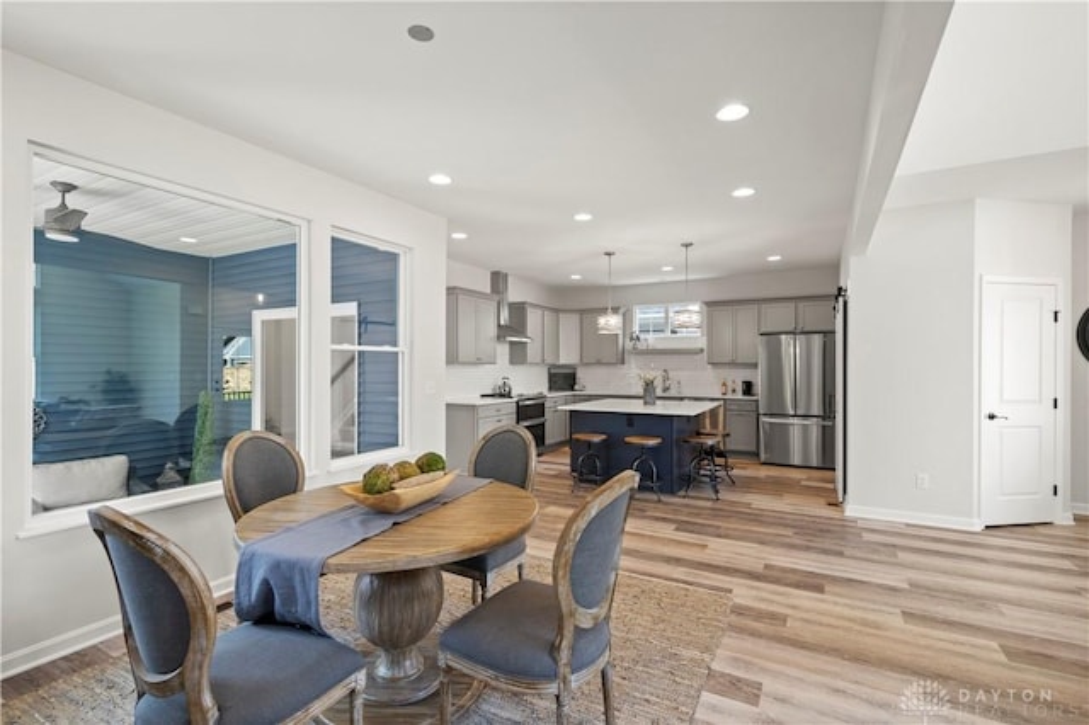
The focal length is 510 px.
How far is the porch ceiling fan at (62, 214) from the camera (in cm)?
254.8
